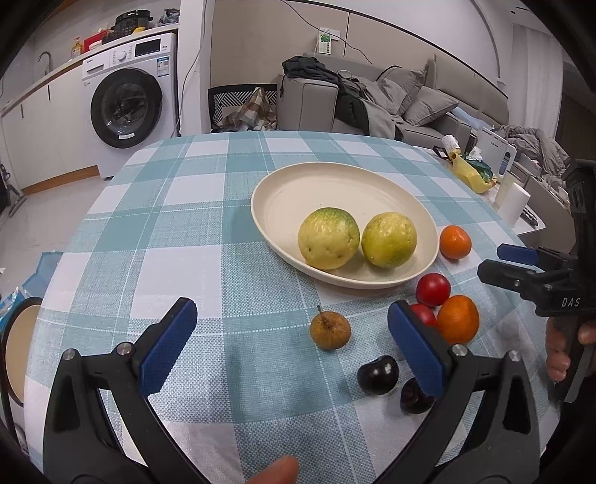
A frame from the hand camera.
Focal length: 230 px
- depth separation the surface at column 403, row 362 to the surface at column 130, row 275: 3cm.
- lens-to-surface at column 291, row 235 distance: 22cm.
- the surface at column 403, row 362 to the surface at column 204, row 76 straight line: 155cm.
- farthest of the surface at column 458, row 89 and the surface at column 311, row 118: The surface at column 458, row 89.
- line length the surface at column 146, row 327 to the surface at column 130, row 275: 6cm.
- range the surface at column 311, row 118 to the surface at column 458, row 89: 201cm.
